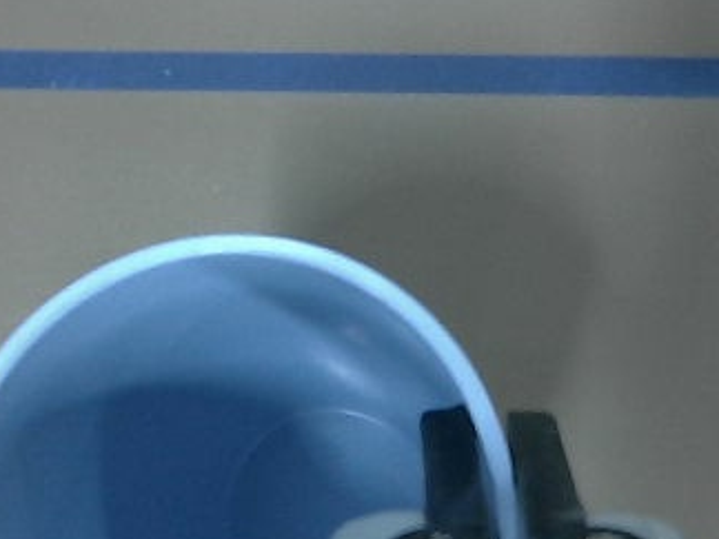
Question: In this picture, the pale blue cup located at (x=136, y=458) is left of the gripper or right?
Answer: left

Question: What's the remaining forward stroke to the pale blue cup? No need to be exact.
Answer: 26 mm

